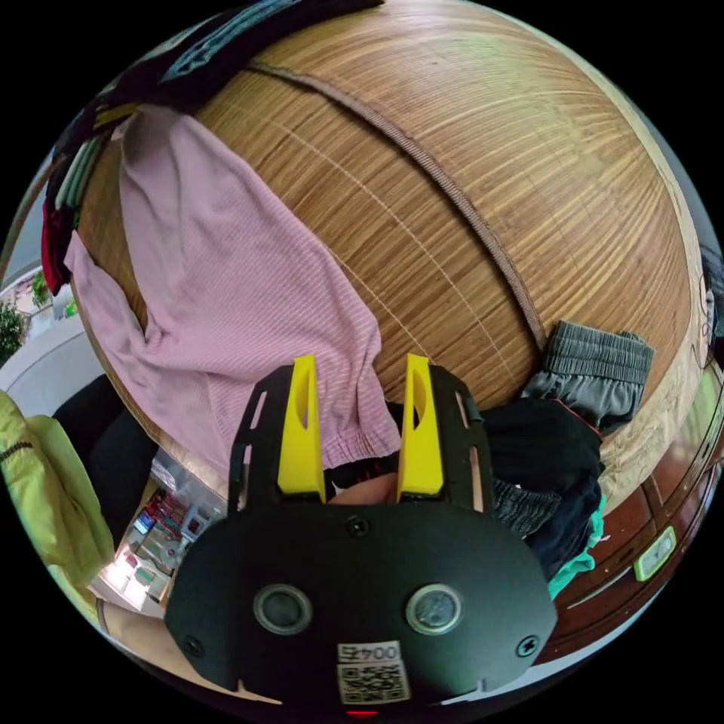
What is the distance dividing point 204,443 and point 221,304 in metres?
0.305

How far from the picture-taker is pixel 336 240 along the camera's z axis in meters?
0.186

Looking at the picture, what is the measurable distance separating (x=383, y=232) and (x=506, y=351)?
189mm

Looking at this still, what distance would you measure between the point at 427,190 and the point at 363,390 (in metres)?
0.212

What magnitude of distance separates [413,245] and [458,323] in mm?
93

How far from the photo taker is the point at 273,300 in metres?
0.214

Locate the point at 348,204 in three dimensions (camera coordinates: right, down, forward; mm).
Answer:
(-14, -159, 168)

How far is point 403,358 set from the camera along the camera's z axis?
23.5 centimetres

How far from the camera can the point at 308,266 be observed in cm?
19.3

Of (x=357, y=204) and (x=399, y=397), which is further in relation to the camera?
(x=399, y=397)

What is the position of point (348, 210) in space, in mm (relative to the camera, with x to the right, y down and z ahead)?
(-15, -154, 171)

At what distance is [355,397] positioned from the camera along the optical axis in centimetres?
22.4

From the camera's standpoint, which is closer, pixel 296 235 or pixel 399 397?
pixel 296 235

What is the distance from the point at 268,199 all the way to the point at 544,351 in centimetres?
35.5

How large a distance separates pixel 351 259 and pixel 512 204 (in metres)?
0.181

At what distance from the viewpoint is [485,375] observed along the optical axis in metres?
0.232

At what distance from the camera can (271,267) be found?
198 mm

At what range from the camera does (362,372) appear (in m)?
0.217

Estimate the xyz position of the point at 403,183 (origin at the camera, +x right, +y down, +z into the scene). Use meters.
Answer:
(0.038, -0.176, 0.153)

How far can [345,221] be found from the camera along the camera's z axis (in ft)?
0.579
